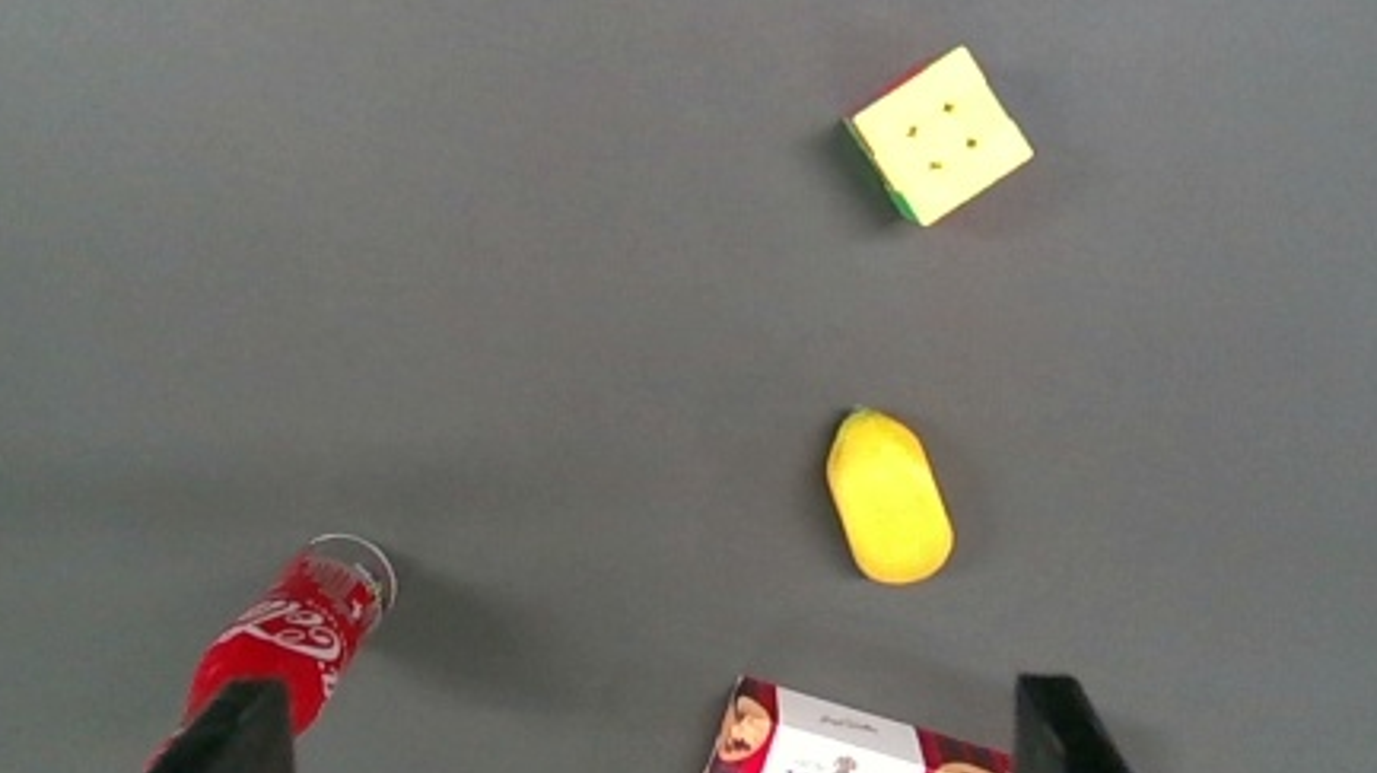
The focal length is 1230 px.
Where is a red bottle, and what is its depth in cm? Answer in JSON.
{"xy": [310, 625], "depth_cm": 51.3}
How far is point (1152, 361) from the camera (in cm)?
59.3
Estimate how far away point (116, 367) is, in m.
0.589
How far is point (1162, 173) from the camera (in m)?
0.581
